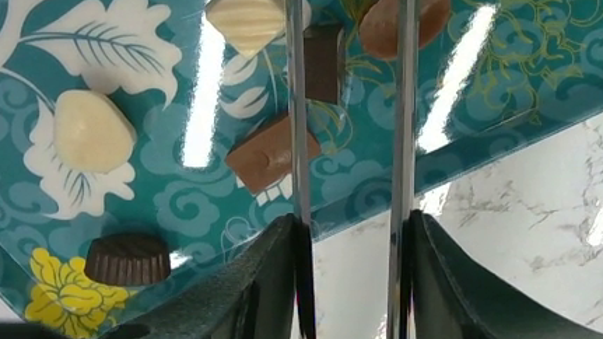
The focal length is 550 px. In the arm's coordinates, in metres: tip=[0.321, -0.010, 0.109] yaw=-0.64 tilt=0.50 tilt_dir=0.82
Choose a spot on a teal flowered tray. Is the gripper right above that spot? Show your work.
Teal flowered tray: pixel (560, 3)
Where the gripper would land: (340, 119)
Error right in the image ≈ 0.089 m
Error up in the image ≈ 0.048 m
Image right, in the arm's axes = (cos(yaw), sin(yaw)) = (cos(-0.64), sin(-0.64)) = (0.802, -0.597)
Image up, in the arm's axes = (-sin(yaw), cos(yaw)) = (0.597, 0.802)
Move = error right · image right + error up · image up = 0.089 · (0.802, -0.597) + 0.048 · (0.597, 0.802) = (0.100, -0.015) m
Goal = tip + move = (0.321, -0.010) + (0.100, -0.015) = (0.421, -0.025) m
Distance to move = √(0.100² + (-0.015)²) = 0.101 m
Lined up (within 0.02 m)? 0.101 ≥ 0.02, so no
